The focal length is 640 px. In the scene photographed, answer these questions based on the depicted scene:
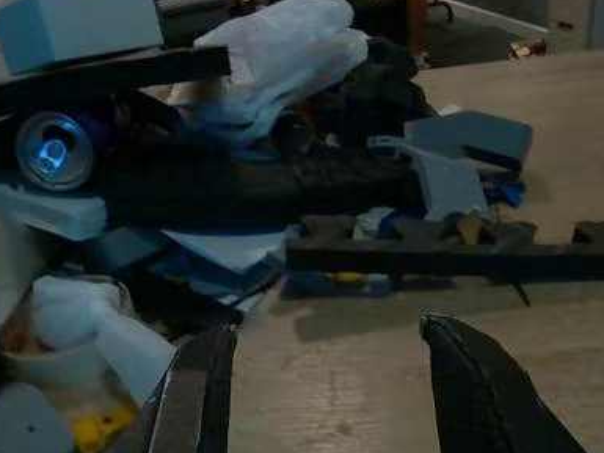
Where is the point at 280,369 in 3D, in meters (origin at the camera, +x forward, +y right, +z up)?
(0.343, -0.012, -0.077)

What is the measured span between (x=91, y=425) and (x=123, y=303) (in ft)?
0.268

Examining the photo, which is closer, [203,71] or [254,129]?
[203,71]

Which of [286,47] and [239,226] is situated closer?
[239,226]

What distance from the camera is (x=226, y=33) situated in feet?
1.790

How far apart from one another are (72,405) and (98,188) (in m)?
0.158

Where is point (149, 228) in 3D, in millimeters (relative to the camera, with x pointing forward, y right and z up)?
(424, -101, -1)

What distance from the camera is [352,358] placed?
343mm

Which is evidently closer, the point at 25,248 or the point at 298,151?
the point at 25,248

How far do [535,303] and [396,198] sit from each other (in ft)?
0.428

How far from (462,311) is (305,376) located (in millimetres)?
100

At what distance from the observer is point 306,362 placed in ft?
1.127

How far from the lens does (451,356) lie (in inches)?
3.86

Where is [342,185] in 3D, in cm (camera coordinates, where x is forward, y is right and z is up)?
(44.3, 2.8, 2.8)

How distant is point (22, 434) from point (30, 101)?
0.719 ft

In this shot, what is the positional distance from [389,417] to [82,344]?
0.562 feet

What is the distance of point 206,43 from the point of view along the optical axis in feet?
1.807

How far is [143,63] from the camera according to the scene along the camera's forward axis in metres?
0.417

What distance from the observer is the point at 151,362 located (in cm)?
29.3

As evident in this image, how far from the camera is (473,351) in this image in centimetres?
9.3

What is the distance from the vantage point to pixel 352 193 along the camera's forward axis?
0.445m
